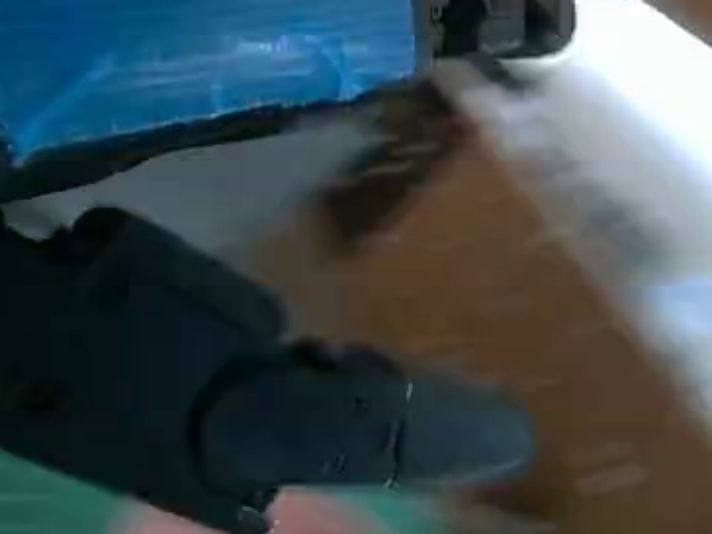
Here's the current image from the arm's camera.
1. I'd like the distance from the camera to the point at (x=544, y=509).
About 1.80 meters
2. I'd like the distance from the camera to the point at (x=566, y=278).
About 2.03 meters
3. I'd like the distance from the camera to the point at (x=660, y=407).
About 1.70 meters
